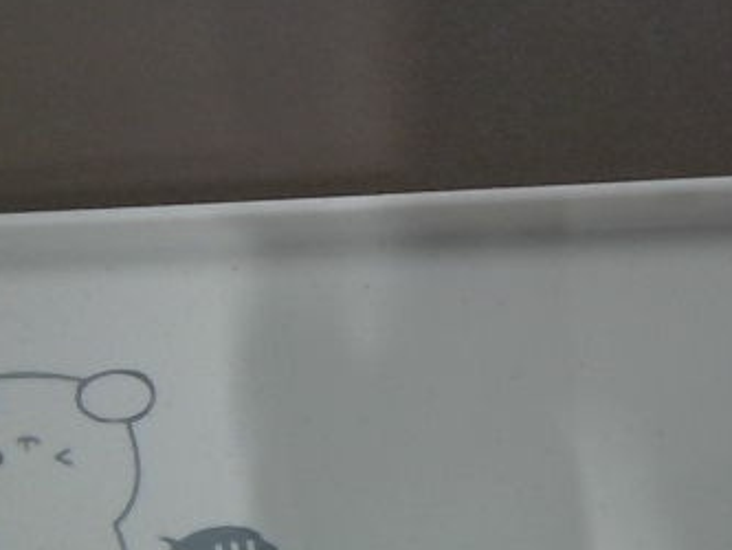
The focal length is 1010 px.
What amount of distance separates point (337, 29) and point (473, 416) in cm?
9.1

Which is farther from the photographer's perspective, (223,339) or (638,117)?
(223,339)

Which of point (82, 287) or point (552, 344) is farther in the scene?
point (82, 287)

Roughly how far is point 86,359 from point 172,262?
0.031 metres

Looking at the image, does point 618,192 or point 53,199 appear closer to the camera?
point 618,192

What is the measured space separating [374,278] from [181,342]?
0.048 m

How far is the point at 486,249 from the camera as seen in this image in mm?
218

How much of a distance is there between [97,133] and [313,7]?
0.059 meters

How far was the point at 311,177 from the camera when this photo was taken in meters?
0.233

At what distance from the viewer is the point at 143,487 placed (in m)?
0.241

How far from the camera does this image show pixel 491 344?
21.9 centimetres

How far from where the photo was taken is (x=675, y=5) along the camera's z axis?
0.692 ft

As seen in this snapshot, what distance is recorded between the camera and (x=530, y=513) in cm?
21.7

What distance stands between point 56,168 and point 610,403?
0.140 metres

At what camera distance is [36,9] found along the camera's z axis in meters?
0.250

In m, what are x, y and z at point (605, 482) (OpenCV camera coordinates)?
(0.051, 0.045, 0.213)

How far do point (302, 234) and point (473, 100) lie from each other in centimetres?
4.8

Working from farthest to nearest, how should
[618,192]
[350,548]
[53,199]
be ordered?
[53,199] → [350,548] → [618,192]

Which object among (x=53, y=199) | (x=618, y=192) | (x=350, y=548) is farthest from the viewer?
(x=53, y=199)

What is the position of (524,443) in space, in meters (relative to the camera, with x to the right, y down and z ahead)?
(0.034, 0.037, 0.217)

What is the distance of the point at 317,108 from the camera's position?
0.232m

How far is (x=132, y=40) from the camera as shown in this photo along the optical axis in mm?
244

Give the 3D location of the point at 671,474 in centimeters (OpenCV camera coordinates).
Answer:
(6.5, 4.2, 20.9)
